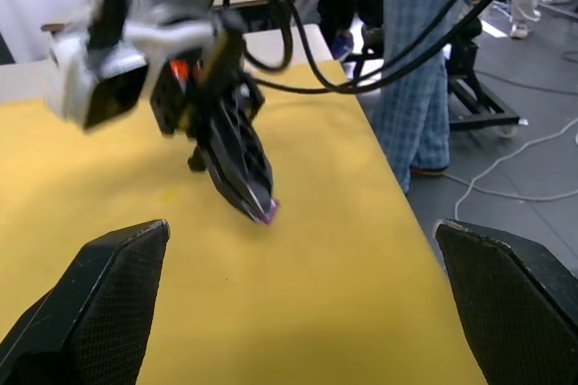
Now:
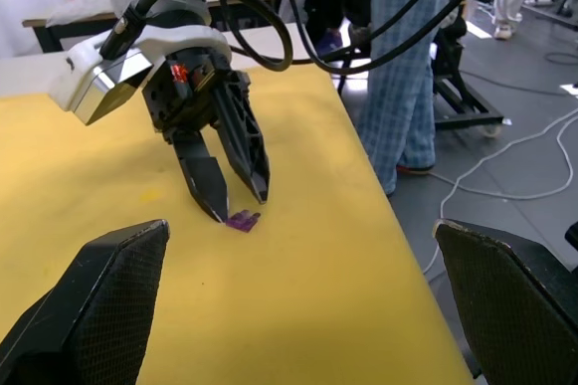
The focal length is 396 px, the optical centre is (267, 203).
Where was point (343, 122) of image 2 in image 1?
[358, 126]
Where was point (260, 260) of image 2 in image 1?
[277, 262]
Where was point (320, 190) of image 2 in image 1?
[336, 194]
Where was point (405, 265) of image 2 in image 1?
[420, 268]
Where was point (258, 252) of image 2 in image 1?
[275, 255]
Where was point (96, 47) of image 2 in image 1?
moved
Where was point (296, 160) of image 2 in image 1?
[312, 164]
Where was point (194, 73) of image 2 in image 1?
moved
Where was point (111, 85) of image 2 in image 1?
moved
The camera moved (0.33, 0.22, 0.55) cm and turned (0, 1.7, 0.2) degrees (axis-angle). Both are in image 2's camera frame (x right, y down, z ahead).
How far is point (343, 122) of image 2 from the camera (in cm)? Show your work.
In image 1: (358, 126)
Lens distortion: small
With the camera's turn undone = (358, 126) rotated by (0, -1.7, -0.2) degrees = (345, 126)
Shift in y = 126 - 122 = 4 px, too small to triangulate
Depth by eye ≈ 35.9 cm
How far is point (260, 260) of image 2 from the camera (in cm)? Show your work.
In image 1: (277, 262)
Lens distortion: small
With the camera's turn undone = (277, 262) rotated by (0, -1.7, -0.2) degrees = (265, 262)
Shift in x = 265 - 260 = 5 px, too small to triangulate
Depth by eye ≈ 23.4 cm
